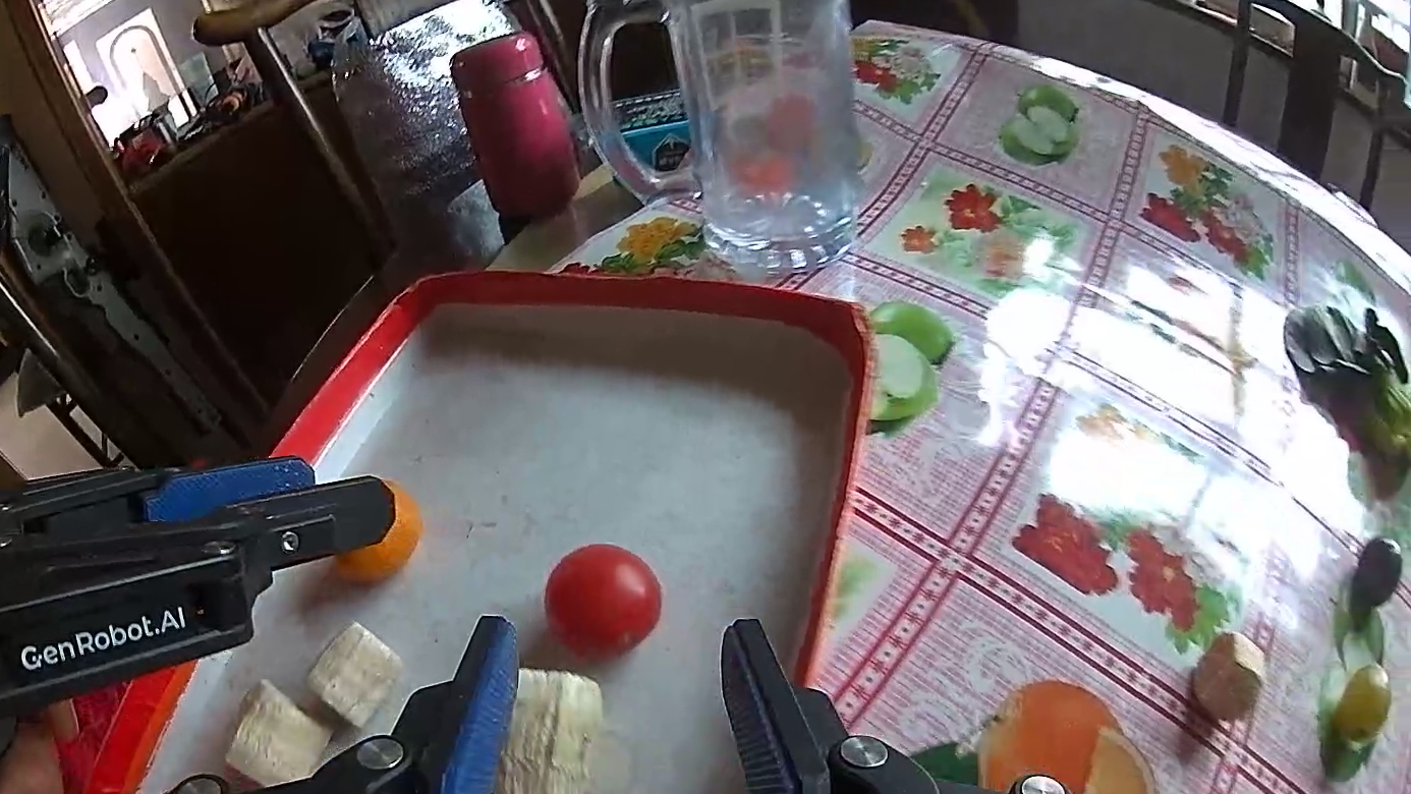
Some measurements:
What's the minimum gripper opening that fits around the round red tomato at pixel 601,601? About 1.2 inches.
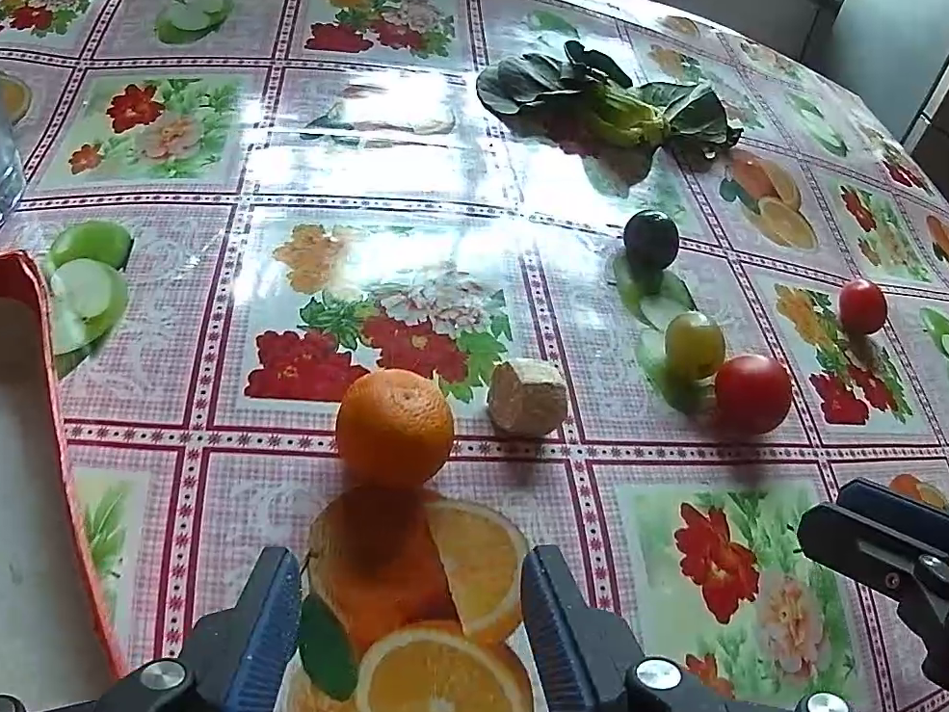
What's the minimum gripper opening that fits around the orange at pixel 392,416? About 1.3 inches.
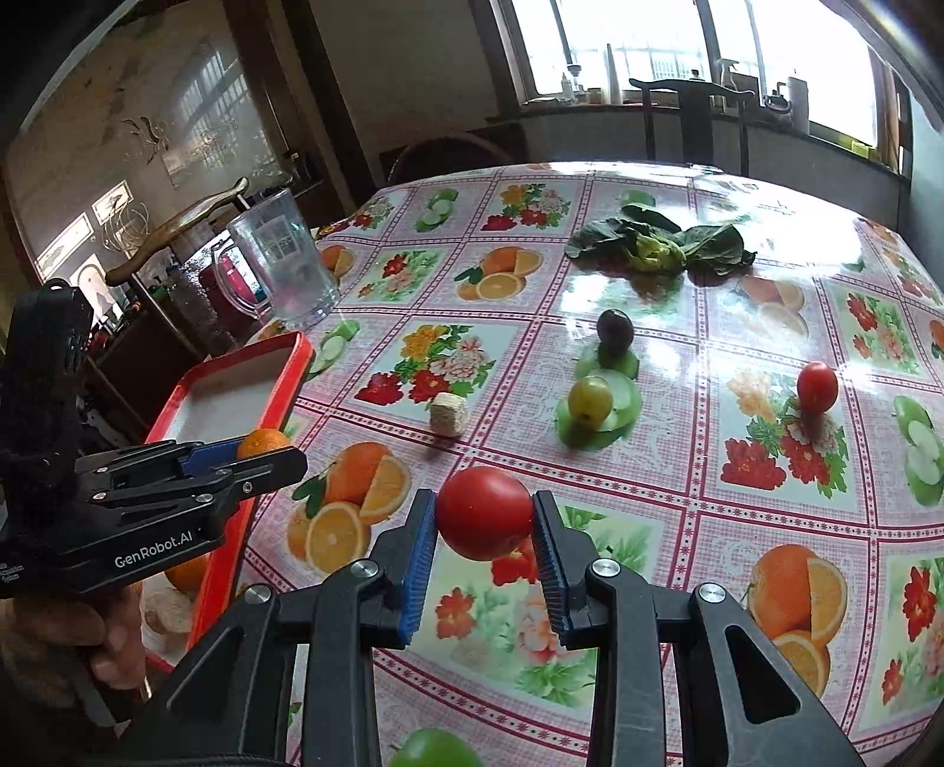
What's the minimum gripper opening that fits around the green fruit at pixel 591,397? About 1.0 inches.
